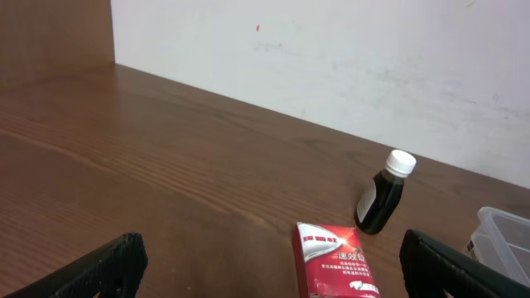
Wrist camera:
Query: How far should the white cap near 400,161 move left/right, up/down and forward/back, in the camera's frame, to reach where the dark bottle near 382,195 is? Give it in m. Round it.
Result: 0.01m left / 0.04m down / 0.02m forward
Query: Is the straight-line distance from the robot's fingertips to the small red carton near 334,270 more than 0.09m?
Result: Yes
